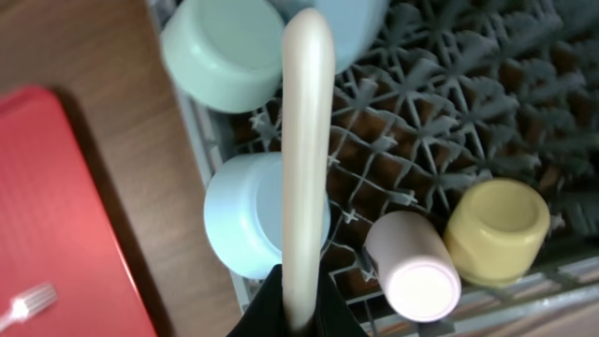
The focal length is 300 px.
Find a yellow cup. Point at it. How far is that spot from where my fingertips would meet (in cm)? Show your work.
Where the fingertips would meet: pixel (295, 279), depth ≈ 9.5 cm
Yellow cup: pixel (498, 226), depth ≈ 22.5 cm
Forward = object depth − fingertip depth = 22.5 − 9.5 = 13.0 cm
Right of the fingertips ≈ 15.1 cm
Down from the fingertips ≈ 0.9 cm
Total distance = √(forward² + right² + down²) = √(13.0² + 15.1² + 0.9²) = 19.9 cm
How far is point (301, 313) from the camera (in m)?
0.07
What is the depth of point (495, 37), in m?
0.33
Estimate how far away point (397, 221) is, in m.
0.30
